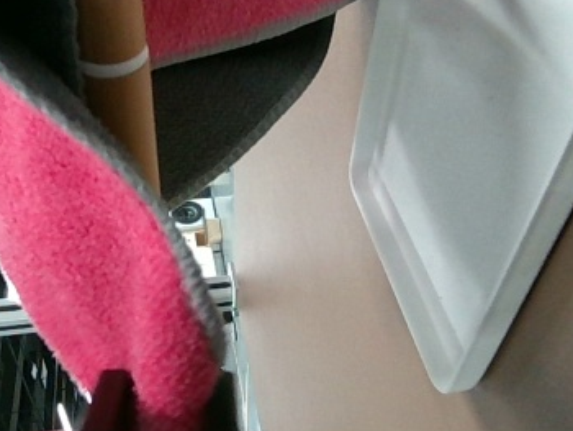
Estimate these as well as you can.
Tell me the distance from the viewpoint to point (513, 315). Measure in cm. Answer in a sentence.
The camera sees point (513, 315) at a depth of 17.7 cm.
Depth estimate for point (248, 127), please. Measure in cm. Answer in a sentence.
Along the camera's viewing axis, point (248, 127) is 22.2 cm out.
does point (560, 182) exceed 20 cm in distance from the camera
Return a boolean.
False
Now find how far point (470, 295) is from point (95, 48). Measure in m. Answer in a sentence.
The vector from point (95, 48) to point (470, 295) has a length of 0.134 m.
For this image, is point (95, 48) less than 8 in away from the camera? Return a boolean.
True
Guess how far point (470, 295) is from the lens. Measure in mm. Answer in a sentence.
Along the camera's viewing axis, point (470, 295) is 199 mm out.
